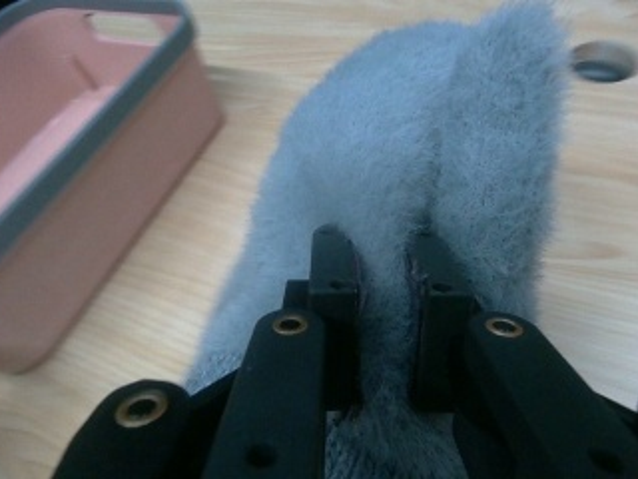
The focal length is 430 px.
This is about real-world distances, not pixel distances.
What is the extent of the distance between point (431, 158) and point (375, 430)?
0.218ft

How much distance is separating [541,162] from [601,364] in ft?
0.520

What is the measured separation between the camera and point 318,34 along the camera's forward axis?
0.406 meters

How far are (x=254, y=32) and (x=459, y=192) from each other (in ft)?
1.283

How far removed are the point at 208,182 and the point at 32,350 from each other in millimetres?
154

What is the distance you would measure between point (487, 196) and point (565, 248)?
17.4 centimetres

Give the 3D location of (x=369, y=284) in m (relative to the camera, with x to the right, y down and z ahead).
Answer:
(0.012, 0.010, 0.100)

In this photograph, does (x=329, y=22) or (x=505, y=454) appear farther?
(x=329, y=22)

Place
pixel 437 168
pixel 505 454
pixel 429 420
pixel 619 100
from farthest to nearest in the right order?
pixel 619 100, pixel 437 168, pixel 429 420, pixel 505 454

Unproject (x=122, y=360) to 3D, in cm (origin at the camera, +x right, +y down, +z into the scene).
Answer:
(-11.6, 7.2, 25.9)

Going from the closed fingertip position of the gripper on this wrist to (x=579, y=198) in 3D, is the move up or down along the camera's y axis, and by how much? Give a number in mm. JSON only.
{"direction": "up", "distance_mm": 31}

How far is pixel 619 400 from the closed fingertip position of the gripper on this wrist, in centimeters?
16.7

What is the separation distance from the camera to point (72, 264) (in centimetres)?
26.3

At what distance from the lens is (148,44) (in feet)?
1.166

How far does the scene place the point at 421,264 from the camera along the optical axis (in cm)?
8.7

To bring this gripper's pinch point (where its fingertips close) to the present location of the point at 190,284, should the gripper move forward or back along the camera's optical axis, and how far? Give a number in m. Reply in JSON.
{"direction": "forward", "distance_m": 0.167}

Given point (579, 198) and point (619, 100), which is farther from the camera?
point (619, 100)

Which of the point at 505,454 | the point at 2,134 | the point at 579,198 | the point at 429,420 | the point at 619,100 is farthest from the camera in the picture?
the point at 2,134

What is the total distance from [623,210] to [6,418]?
376 millimetres

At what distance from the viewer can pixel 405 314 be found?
0.091 m

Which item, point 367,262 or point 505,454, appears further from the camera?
point 367,262

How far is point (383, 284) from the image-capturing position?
98 millimetres

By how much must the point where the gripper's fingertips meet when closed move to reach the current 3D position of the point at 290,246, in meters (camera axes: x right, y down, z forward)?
(-0.020, -0.004, 0.026)

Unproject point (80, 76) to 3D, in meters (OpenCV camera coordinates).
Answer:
(-0.226, -0.154, 0.413)

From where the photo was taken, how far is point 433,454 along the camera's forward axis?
88 millimetres

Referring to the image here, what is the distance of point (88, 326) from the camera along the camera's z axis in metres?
0.277

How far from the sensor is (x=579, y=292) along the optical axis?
22.6 centimetres
